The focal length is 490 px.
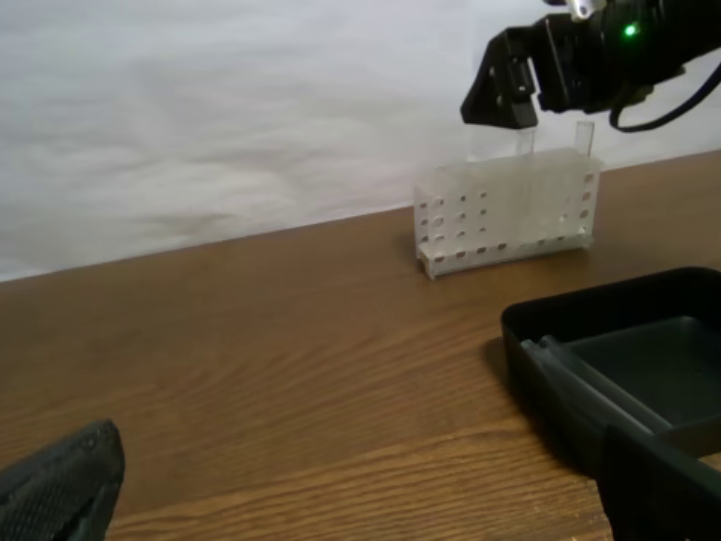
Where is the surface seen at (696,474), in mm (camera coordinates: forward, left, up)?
(72, -50, -30)

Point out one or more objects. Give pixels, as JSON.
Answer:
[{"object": "clear test tube", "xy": [585, 139]}]

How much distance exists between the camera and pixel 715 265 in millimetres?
458

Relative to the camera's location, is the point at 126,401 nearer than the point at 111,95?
Yes

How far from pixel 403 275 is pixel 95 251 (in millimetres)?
387

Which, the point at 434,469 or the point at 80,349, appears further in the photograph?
the point at 80,349

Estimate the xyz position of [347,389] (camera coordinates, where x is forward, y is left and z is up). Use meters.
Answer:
(0.365, 0.010, -0.090)

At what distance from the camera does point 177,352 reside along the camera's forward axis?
429 millimetres

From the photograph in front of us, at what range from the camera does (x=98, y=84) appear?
51.6 cm

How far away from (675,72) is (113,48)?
50.9 cm

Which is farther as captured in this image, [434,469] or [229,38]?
[229,38]

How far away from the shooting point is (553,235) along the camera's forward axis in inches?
19.67

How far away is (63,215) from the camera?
0.57 m

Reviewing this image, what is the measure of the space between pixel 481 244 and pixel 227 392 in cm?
27.8

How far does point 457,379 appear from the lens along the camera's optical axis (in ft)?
1.19

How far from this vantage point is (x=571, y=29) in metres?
0.33

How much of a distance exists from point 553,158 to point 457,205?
117 mm

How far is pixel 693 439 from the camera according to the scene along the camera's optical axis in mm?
270
